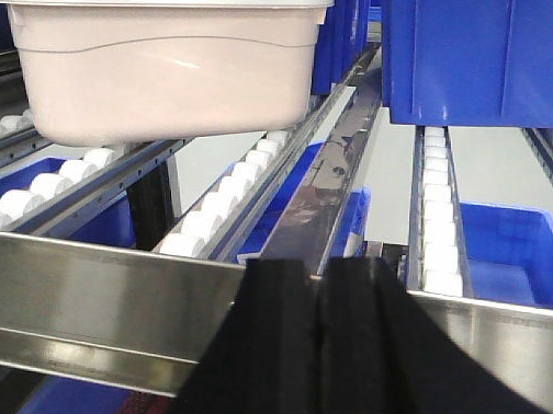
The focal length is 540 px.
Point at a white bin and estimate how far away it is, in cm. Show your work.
Position in the image: (170, 67)
Endpoints: (20, 61), (313, 57)
Apparent span = sqrt((313 - 20)**2 + (61 - 57)**2) = 293 px
True span ~ 27.0 cm
Depth = focal length * true span / apparent span = 540 * 27.0 / 293 = 49.8 cm
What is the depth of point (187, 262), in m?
0.295
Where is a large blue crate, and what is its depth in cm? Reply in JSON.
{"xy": [521, 45], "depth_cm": 59.7}
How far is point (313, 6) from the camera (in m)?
0.528
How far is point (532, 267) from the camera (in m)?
1.292
